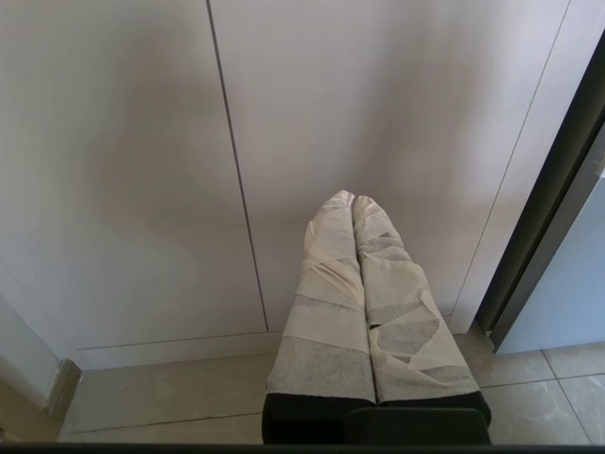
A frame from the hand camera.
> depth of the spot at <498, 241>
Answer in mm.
859
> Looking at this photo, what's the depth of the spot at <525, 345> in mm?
1013
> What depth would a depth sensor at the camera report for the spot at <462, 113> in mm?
635
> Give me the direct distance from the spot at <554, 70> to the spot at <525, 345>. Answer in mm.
688
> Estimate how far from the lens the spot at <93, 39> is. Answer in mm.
516
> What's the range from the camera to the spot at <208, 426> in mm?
956
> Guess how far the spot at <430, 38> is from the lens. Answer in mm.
551
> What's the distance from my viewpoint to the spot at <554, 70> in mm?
601
